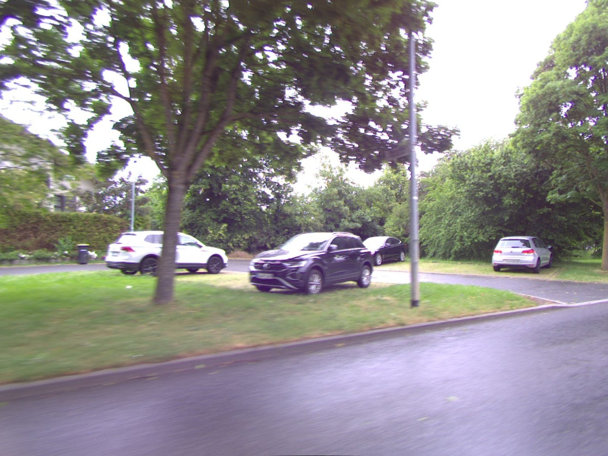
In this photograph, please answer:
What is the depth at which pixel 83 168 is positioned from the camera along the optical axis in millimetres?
10727

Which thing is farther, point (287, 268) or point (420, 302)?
point (287, 268)

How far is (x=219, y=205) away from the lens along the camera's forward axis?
3013 cm

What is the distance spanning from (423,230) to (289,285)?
668 inches

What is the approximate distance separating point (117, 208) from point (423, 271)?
19.7 meters

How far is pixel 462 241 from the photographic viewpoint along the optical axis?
22196 millimetres

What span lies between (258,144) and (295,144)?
102 cm

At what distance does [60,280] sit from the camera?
12.1 meters

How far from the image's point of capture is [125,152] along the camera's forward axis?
9.13 m

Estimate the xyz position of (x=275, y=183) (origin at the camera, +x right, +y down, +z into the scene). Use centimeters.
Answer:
(-231, -351, 3080)

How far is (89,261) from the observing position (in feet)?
74.9

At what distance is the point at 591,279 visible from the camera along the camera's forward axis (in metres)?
12.2

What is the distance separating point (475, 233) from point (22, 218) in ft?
82.7

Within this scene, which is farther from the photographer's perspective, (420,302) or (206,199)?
(206,199)

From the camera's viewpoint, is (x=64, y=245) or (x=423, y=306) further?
(x=64, y=245)

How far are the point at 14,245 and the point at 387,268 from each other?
20.4m

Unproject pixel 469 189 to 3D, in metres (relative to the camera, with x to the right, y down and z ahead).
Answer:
(8.42, -1.88, 18.72)

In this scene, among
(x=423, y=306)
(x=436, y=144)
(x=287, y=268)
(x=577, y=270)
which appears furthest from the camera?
(x=577, y=270)

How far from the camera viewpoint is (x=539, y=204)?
61.1 ft

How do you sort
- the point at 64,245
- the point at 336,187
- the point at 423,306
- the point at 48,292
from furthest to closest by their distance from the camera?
the point at 336,187, the point at 64,245, the point at 48,292, the point at 423,306

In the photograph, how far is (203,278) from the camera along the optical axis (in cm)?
1320

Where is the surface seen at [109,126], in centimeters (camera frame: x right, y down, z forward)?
(-388, -194, 764)

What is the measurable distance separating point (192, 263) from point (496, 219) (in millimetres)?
15111
